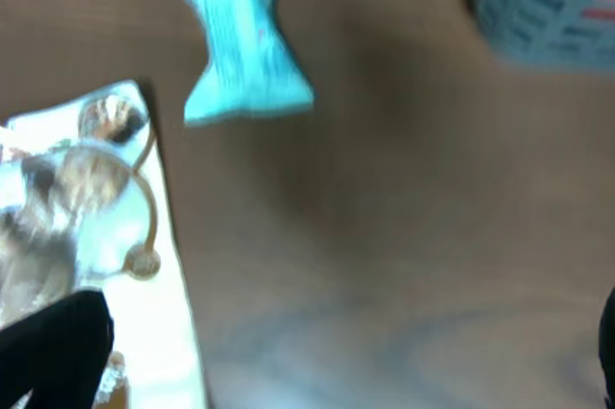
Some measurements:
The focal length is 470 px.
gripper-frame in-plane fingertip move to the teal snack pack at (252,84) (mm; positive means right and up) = [-53, -26]
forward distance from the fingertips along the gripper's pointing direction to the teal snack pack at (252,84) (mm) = 230
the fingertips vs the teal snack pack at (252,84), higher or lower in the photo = lower
